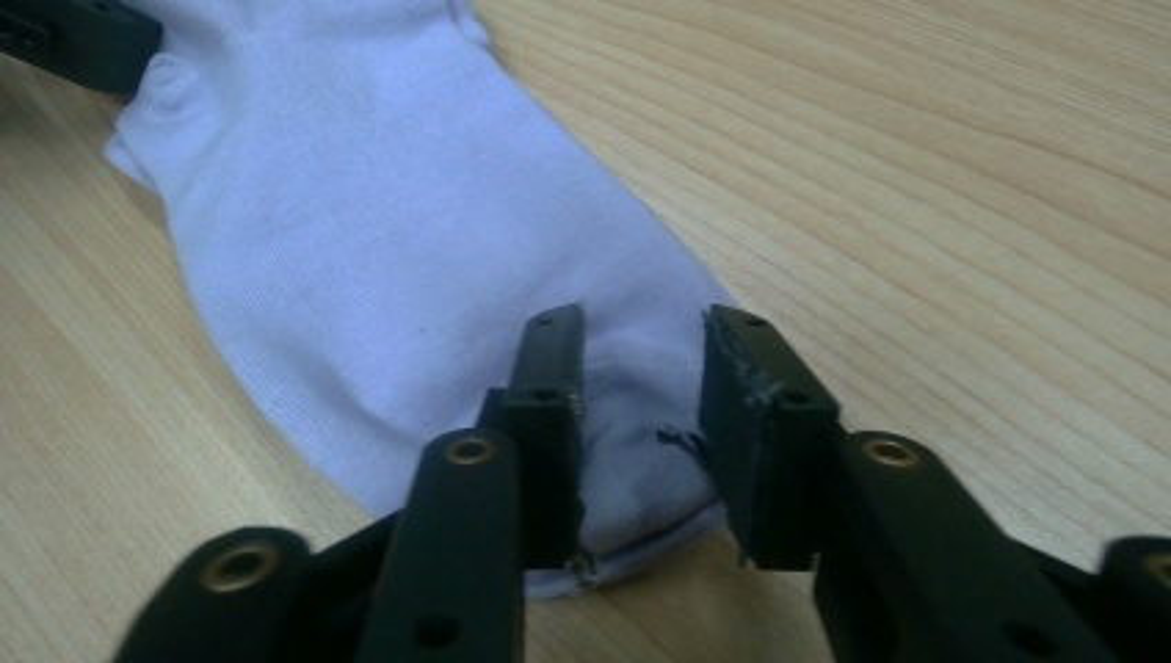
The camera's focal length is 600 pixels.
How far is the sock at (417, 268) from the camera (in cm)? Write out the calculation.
Physical size ≈ 8.1 cm
Edges: (263, 409), (568, 132)
Size in pixels = √((568 − 263)² + (409 − 132)²) = 412 px
Depth = focal length × physical size / size in pixels = 600 × 8.1 / 412 = 11.8 cm
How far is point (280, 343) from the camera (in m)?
0.101
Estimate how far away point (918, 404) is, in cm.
11.3
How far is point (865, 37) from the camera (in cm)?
15.6
